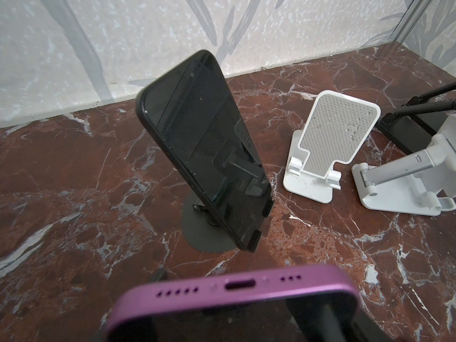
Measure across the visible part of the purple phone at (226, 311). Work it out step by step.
Real size ≈ 6.9 cm
Edges: (106, 324), (358, 297)
Size in pixels = √((358 - 106)² + (324 - 297)²) = 253 px
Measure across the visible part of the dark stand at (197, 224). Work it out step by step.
Real size ≈ 6.6 cm
Edges: (182, 206), (220, 252)
Size in pixels = √((220 - 182)² + (252 - 206)²) = 60 px
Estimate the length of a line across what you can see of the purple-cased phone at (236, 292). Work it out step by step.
Real size ≈ 6.5 cm
Edges: (112, 310), (348, 277)
Size in pixels = √((348 - 112)² + (310 - 277)²) = 238 px
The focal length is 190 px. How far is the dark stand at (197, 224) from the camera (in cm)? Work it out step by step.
Depth = focal length · real size / size in pixels = 190 · 6.6 / 60 = 20.9 cm
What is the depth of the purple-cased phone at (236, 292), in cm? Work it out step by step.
Depth = focal length · real size / size in pixels = 190 · 6.5 / 238 = 5.2 cm
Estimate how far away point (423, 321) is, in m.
0.193
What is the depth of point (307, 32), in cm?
44.3
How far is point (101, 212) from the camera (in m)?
0.215
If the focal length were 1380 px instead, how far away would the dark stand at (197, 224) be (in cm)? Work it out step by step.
Depth = focal length · real size / size in pixels = 1380 · 6.6 / 60 = 151.8 cm
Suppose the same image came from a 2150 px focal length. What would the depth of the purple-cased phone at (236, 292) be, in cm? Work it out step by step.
Depth = focal length · real size / size in pixels = 2150 · 6.5 / 238 = 58.7 cm
